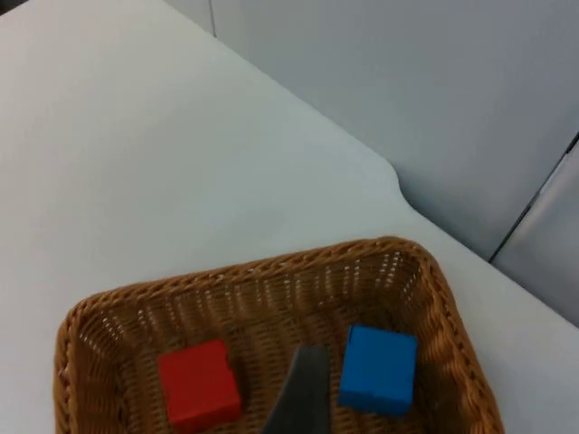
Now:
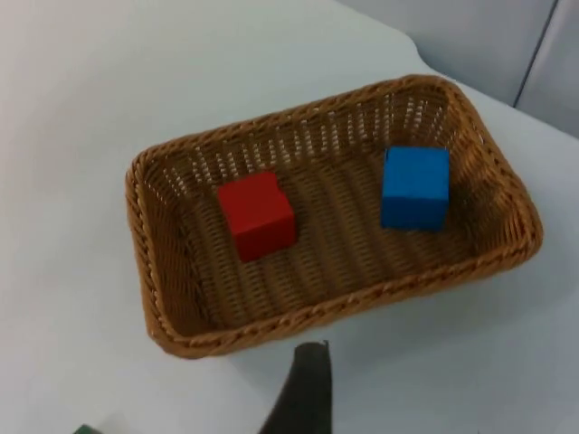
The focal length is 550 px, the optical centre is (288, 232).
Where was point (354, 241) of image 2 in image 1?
hidden
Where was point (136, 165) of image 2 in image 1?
[71, 318]
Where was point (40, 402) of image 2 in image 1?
out of view
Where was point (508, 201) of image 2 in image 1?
[475, 411]
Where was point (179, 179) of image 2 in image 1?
[121, 327]
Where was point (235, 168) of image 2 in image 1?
[186, 317]
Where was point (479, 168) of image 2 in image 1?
[449, 359]
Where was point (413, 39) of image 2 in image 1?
[397, 170]
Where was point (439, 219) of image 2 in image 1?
[400, 412]
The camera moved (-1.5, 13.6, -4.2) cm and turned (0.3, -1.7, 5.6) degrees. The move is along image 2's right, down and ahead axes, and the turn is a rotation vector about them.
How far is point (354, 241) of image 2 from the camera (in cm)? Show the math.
Match in image 1: hidden, so can't triangulate
Depth by eye ≈ 46.7 cm
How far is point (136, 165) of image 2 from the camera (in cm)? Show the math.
Match in image 1: (71, 318)
Lens distortion: small
Corrected for the turn = (71, 318) rotated by (-0.3, 1.7, -5.6) degrees = (99, 340)
Shift in y = 340 − 165 = 175 px
Pixels from centre = 340 − 232 = 108 px
Depth = (focal length × move down − pixels from centre × move ahead) ÷ shift = (550 × 13.6 − 108 × (-4.2)) ÷ 175 = (7480 − (-453.6)) ÷ 175 = 7933.6 ÷ 175 = 45.3 cm
